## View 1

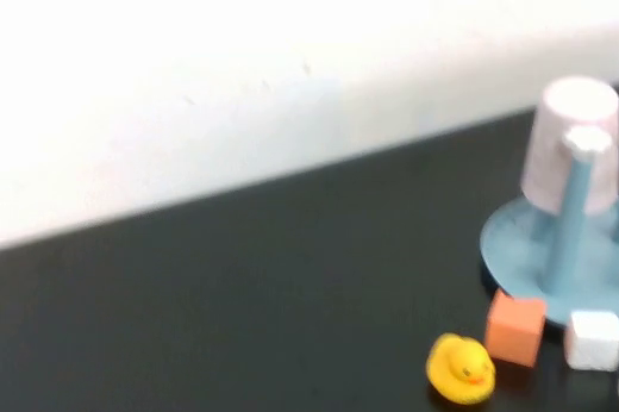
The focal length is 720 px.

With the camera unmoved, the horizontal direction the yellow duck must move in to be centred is left.
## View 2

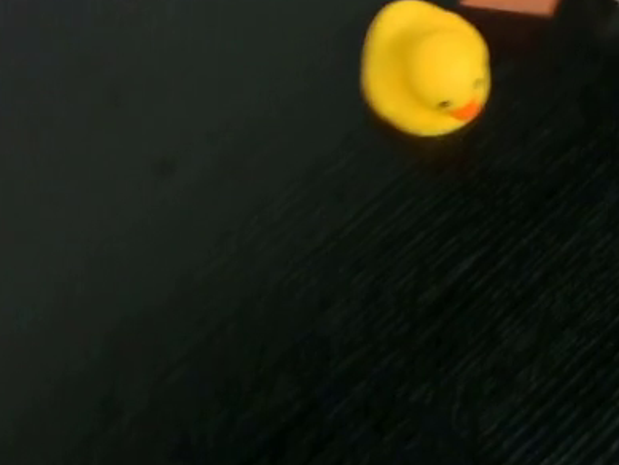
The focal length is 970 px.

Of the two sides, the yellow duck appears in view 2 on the right.
